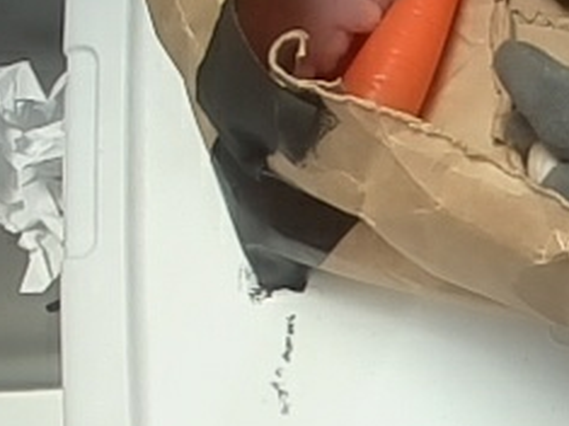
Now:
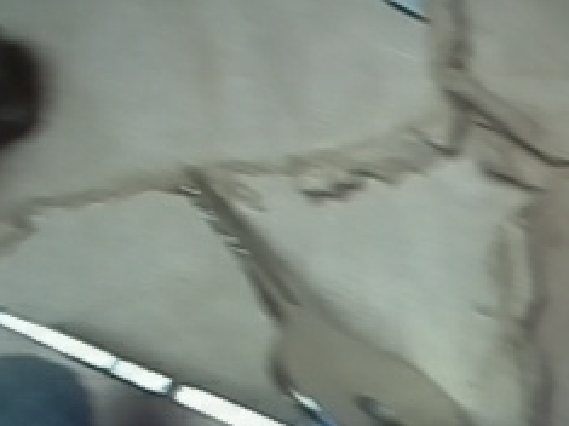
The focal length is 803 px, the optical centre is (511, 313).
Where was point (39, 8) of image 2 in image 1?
out of view
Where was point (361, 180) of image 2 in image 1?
out of view
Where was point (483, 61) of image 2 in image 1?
out of view
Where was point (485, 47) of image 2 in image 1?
out of view
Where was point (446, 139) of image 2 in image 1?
out of view
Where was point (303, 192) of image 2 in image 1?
out of view
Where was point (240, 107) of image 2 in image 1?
out of view
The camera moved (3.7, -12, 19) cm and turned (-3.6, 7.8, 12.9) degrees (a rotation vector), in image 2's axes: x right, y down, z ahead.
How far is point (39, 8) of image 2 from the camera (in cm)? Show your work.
Same point in image 1: out of view, so can't triangulate
Estimated depth ≈ 10.8 cm
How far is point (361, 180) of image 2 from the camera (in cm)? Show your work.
Same point in image 1: out of view, so can't triangulate
Estimated depth ≈ 11.1 cm
